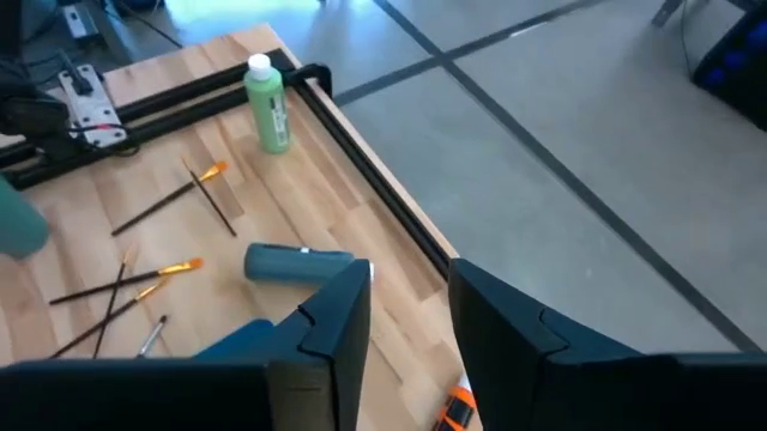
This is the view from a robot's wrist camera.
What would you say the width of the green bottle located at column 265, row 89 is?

4.7 cm.

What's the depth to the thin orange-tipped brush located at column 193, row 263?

52.8 cm.

